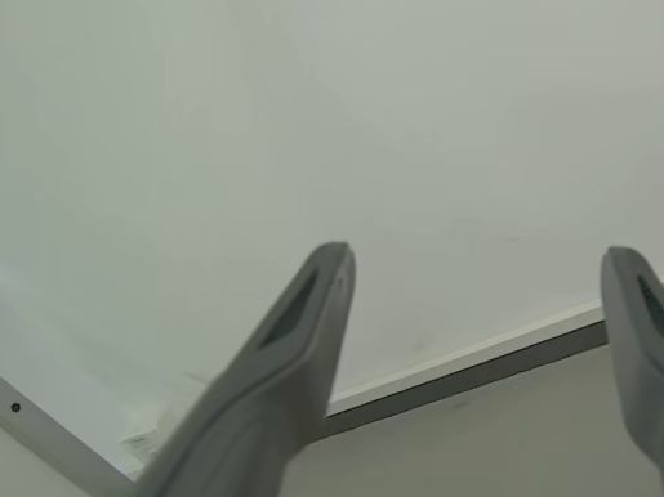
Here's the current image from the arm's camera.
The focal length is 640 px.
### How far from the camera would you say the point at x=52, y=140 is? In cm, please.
about 84.9 cm

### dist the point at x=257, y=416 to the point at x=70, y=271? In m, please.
about 0.962 m

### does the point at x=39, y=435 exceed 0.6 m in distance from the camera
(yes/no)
yes

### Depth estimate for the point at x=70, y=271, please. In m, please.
about 0.980 m

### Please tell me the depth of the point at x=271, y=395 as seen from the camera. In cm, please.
about 8.5 cm

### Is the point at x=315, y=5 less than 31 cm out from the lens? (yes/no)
no

